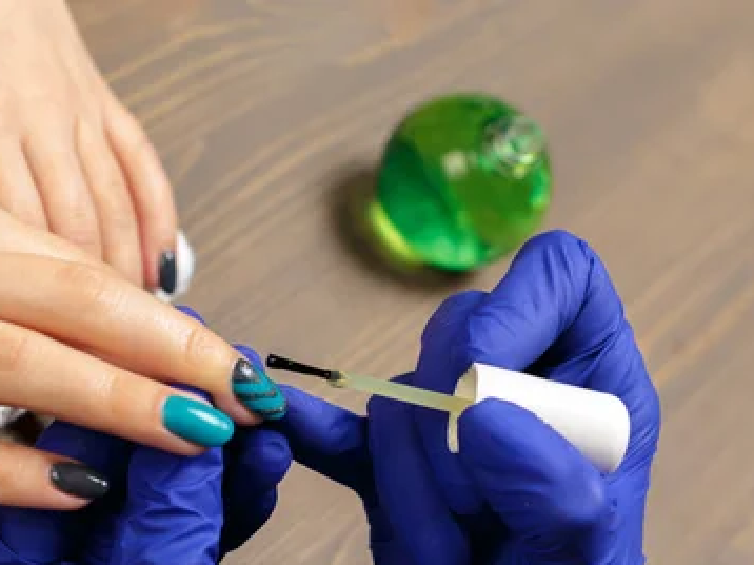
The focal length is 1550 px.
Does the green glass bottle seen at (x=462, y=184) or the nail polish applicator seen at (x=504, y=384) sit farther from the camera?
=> The green glass bottle.
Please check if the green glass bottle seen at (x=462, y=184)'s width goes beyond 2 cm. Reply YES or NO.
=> YES.
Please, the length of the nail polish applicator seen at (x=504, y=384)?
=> ~7.3 cm.
